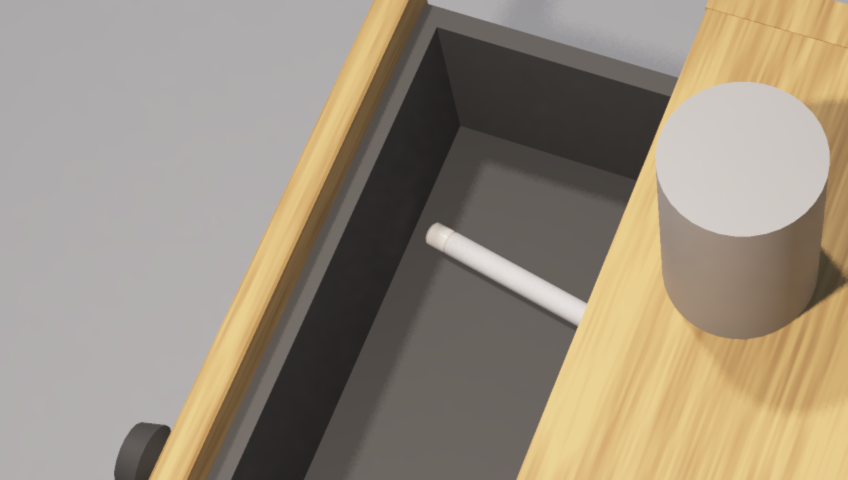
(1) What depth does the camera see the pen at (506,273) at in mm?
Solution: 806
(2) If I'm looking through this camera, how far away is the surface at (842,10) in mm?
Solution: 714
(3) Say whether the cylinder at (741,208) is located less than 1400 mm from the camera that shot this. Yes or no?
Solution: Yes
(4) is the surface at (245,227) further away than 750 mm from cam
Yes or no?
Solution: Yes
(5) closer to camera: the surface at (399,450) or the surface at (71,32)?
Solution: surface at (399,450)
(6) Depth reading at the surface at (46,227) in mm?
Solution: 1138
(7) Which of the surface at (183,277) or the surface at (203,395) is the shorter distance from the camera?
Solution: surface at (203,395)
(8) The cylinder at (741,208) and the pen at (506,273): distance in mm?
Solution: 212
